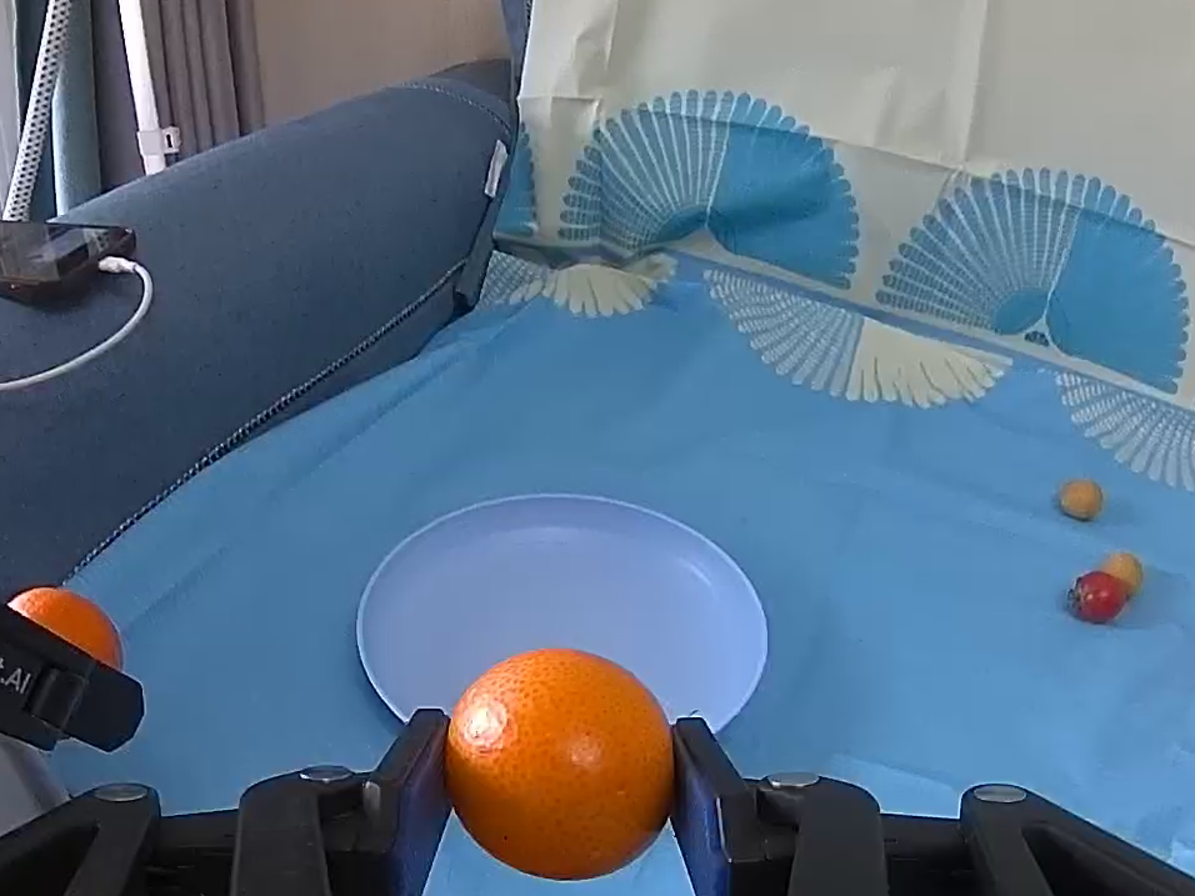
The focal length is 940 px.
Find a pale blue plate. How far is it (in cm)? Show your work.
Location: (610, 577)
Opposite edges: (361, 601), (764, 617)
Size in the image = √((764 − 361)² + (617 − 601)²) = 403 px
Physical size ≈ 19.9 cm
Distance from the camera = focal length × physical size / size in the image = 940 × 19.9 / 403 = 46.4 cm
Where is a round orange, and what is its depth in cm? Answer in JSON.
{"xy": [561, 775], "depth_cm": 11.8}
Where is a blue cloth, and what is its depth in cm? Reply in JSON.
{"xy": [909, 555], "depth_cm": 52.6}
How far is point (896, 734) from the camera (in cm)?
42.0
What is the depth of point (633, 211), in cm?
77.5
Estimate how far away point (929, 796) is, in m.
0.39
